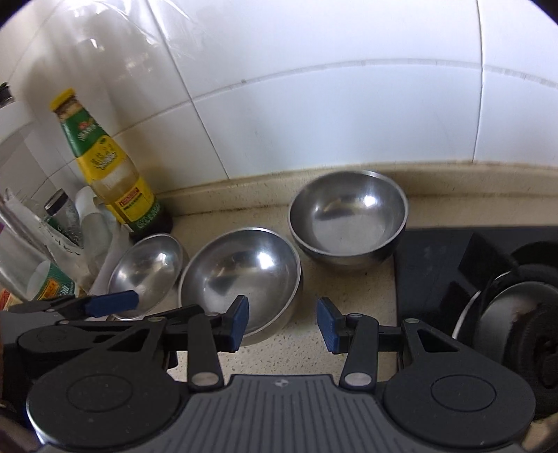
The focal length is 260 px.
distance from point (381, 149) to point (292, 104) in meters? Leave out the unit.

0.110

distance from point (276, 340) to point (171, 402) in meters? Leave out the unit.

0.183

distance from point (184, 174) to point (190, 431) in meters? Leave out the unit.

0.359

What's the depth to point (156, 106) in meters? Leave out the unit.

0.267

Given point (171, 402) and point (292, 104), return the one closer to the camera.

point (171, 402)

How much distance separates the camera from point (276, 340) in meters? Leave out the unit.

0.219

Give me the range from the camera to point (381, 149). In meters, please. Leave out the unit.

0.265

